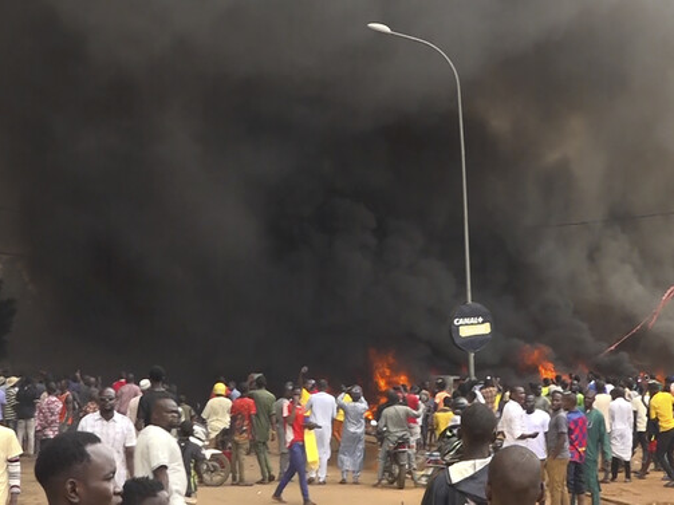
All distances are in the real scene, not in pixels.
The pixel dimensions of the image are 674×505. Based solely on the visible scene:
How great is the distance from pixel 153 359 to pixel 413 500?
20637mm

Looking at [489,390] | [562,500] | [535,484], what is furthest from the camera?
[489,390]

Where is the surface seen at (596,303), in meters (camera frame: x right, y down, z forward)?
(8.69, 1.70, 35.07)

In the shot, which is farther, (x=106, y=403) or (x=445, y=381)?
(x=445, y=381)

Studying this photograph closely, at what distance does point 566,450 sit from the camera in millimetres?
10814

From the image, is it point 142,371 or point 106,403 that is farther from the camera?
point 142,371

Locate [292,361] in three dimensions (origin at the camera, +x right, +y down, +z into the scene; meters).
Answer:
(-1.39, 3.41, 33.01)

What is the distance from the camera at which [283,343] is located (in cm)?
3339

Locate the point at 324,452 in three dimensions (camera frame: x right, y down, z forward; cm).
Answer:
(-17, 286, 1504)

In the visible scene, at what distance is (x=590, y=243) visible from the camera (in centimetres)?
3526

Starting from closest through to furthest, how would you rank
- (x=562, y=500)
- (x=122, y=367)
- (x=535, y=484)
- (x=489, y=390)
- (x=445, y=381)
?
1. (x=535, y=484)
2. (x=562, y=500)
3. (x=489, y=390)
4. (x=445, y=381)
5. (x=122, y=367)

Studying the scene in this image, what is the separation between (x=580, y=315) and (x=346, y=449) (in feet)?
69.7

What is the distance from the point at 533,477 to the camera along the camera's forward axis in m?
3.10

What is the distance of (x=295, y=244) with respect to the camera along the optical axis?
114 ft

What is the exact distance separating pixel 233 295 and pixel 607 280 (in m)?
12.3

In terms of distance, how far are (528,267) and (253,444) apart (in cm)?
2123

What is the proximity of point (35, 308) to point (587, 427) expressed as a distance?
24382 millimetres

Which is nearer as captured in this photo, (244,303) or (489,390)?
(489,390)

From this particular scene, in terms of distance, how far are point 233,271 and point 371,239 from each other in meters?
4.60

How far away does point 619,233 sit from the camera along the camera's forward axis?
3535cm

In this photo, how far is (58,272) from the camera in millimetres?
33179

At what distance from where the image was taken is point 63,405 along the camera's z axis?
684 inches

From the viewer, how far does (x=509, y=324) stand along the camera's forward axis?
3376 centimetres
